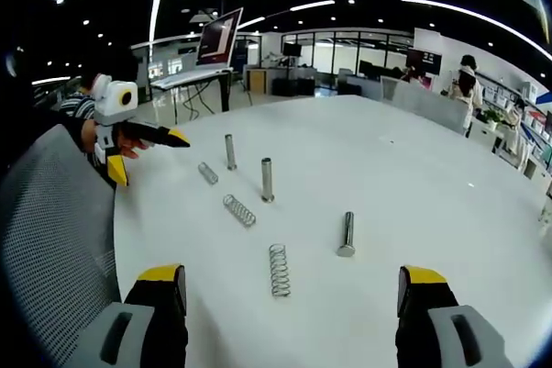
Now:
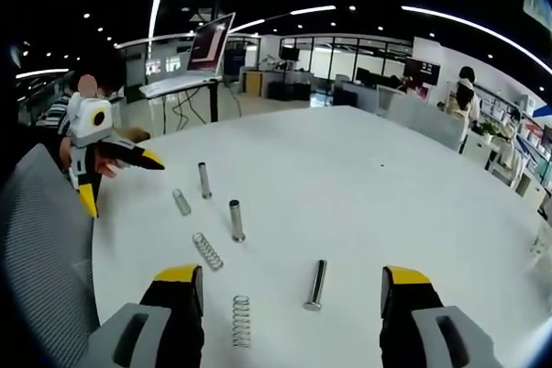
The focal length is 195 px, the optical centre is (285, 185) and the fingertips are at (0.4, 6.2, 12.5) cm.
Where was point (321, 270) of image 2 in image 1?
[349, 220]
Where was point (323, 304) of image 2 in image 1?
[355, 248]
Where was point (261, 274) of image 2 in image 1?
[294, 226]
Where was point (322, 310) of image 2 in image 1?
[354, 256]
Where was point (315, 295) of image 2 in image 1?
[348, 239]
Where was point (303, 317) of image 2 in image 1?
[337, 263]
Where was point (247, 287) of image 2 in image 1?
[281, 238]
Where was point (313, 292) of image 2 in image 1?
[344, 237]
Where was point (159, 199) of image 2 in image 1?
[184, 173]
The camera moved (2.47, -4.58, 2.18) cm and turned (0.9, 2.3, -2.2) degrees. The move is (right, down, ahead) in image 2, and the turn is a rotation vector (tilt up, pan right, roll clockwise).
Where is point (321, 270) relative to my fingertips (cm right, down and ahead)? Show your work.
Same point in image 1: (349, 220)
Lens distortion: too large to triangulate
Estimated depth ≈ 19.3 cm
Right of the camera ≈ 3.9 cm
Down from the camera ≈ 9.2 cm
Offset = (right, down, depth) - fingertips = (3.9, 9.2, 19.3) - (0.4, 6.2, 12.5) = (3.5, 3.0, 6.8) cm
Would closing now pinch that exact spot? no
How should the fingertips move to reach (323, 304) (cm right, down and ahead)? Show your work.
Same point in image 1: (355, 248)
Lens distortion: too large to triangulate
Estimated depth ≈ 16.5 cm
Right of the camera ≈ 3.8 cm
Down from the camera ≈ 11.8 cm
Offset = (right, down, depth) - fingertips = (3.8, 11.8, 16.5) - (0.4, 6.2, 12.5) = (3.4, 5.6, 4.0) cm
Would closing now pinch that exact spot? no
